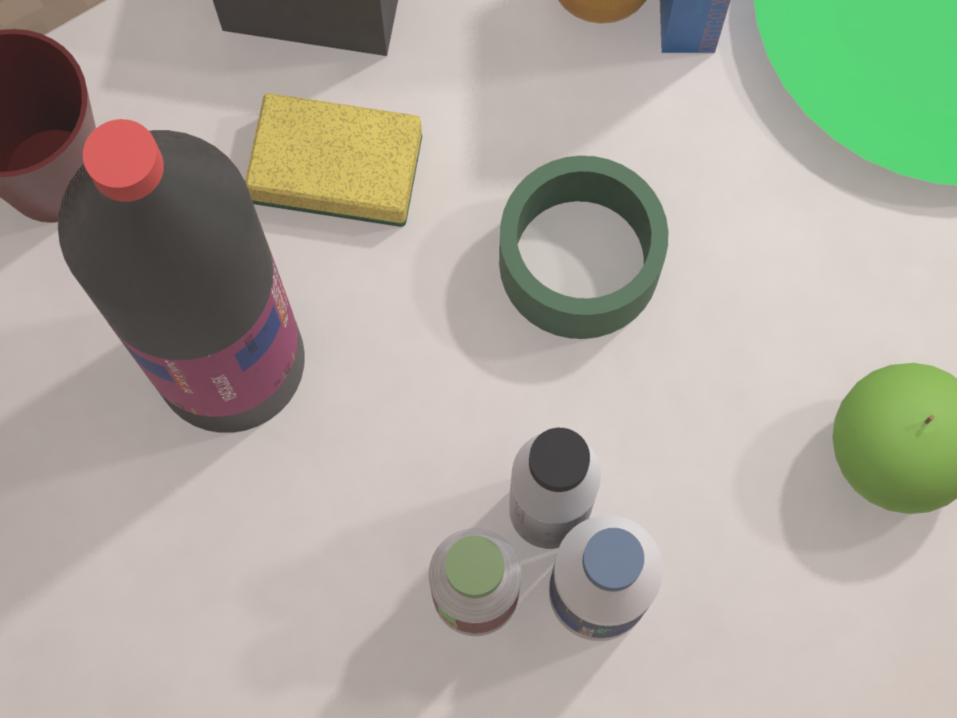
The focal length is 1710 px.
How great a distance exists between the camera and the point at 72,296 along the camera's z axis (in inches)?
39.55

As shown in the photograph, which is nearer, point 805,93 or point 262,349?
point 262,349

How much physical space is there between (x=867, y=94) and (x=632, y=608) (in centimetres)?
36.5

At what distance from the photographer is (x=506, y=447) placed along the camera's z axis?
0.979 meters

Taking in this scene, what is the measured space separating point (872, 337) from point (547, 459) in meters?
0.260

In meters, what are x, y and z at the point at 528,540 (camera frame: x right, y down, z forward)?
(0.028, 0.102, 0.958)

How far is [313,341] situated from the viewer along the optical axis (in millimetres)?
997

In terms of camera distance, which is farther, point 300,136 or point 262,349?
point 300,136

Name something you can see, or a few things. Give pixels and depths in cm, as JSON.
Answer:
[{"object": "bottle", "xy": [553, 487], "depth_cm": 83.6}]

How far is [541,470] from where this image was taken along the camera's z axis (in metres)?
0.836

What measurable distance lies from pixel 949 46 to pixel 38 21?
4.393 feet

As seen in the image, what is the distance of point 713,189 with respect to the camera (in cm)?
102.2

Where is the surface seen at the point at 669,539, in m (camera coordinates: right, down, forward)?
(0.108, 0.102, 0.965)

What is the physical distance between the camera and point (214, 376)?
2.843 ft

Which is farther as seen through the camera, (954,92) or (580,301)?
(954,92)

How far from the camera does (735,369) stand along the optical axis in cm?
99.1

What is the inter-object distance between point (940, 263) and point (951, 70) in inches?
4.85

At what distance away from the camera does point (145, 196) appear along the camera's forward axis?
2.318ft
